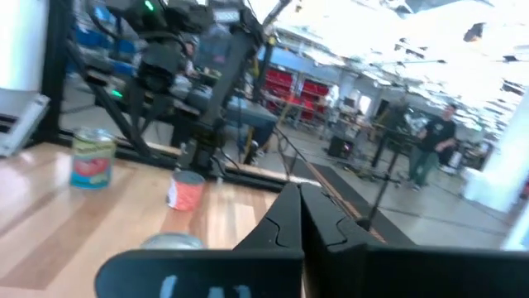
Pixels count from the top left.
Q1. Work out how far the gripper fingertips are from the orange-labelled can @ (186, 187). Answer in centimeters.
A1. 44.0 cm

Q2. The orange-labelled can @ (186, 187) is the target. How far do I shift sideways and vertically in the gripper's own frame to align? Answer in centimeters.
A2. left by 16.8 cm / down by 19.1 cm

